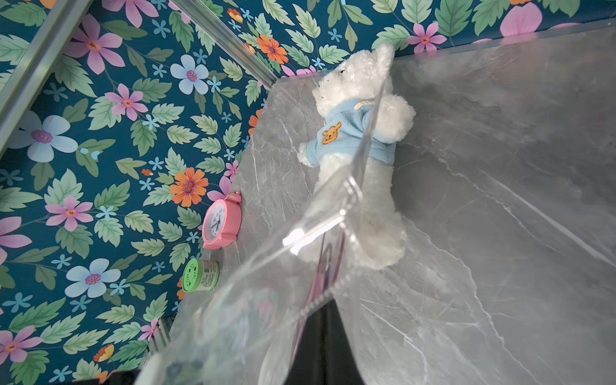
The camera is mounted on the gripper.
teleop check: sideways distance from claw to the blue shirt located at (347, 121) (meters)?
About 0.038 meters to the right.

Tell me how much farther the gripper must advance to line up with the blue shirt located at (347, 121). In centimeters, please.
23.6 centimeters or so.

